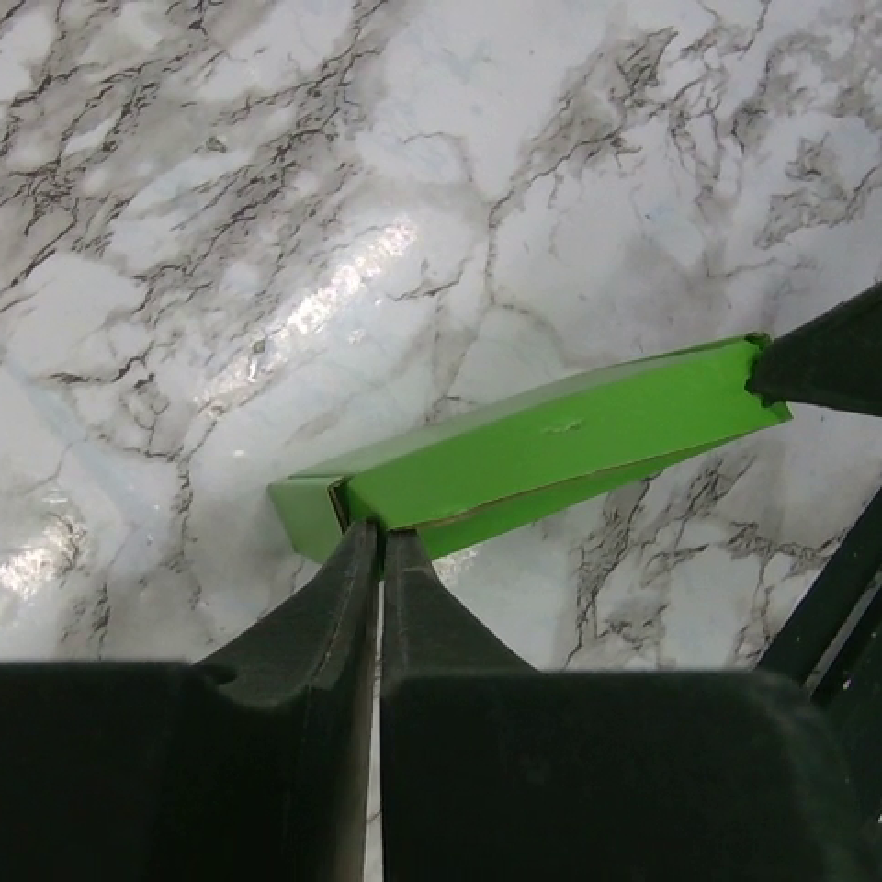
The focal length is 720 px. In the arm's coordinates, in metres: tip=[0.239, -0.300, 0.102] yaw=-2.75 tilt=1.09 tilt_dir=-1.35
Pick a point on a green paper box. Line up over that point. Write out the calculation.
Green paper box: at (465, 478)
Where the gripper would land: (310, 555)
Error right in the image ~ 0.016 m
Error up in the image ~ 0.013 m
Image right, in the arm's axes = (cos(yaw), sin(yaw)) = (cos(-2.75), sin(-2.75)) = (-0.924, -0.382)
Image up, in the arm's axes = (-sin(yaw), cos(yaw)) = (0.382, -0.924)
Move = error right * image right + error up * image up = 0.016 * (-0.924, -0.382) + 0.013 * (0.382, -0.924) = (-0.010, -0.018) m
Target = tip + move = (0.239, -0.300) + (-0.010, -0.018) = (0.229, -0.318) m
Distance to move = sqrt((-0.010)**2 + (-0.018)**2) = 0.021 m
Already lined up (within 0.02 m)? 0.021 >= 0.02, so no
